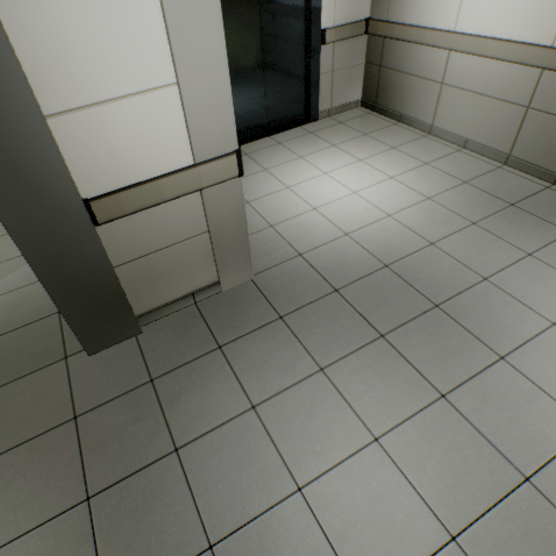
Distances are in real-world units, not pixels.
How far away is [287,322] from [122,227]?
4.36 feet

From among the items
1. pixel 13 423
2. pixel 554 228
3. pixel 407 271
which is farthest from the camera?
pixel 554 228

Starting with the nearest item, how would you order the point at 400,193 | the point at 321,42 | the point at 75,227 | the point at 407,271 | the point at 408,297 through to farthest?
the point at 75,227
the point at 408,297
the point at 407,271
the point at 400,193
the point at 321,42

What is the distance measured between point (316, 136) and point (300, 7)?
1.52m

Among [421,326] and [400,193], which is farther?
[400,193]

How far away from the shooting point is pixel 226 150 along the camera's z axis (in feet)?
7.34

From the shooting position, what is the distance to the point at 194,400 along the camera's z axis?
2.36 m

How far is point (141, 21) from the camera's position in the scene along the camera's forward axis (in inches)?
63.6

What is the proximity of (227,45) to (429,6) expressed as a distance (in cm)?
226

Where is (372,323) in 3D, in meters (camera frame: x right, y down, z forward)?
(0.65, 0.31, 2.73)

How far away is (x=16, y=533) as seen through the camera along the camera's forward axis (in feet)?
6.16

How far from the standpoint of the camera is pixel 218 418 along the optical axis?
7.47 ft

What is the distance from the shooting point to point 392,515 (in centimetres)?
194

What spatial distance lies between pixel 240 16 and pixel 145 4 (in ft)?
9.72

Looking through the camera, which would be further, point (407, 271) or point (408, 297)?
point (407, 271)

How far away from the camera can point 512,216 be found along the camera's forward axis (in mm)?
3520

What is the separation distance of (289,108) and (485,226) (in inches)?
118

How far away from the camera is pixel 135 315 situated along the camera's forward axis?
2642 mm

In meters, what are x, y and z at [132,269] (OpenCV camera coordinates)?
(-0.99, -0.06, 2.43)

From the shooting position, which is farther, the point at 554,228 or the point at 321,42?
the point at 321,42

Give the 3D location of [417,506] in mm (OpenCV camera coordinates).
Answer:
(659, 1096, 1965)

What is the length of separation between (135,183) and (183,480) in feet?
5.46

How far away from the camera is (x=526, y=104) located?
372 centimetres
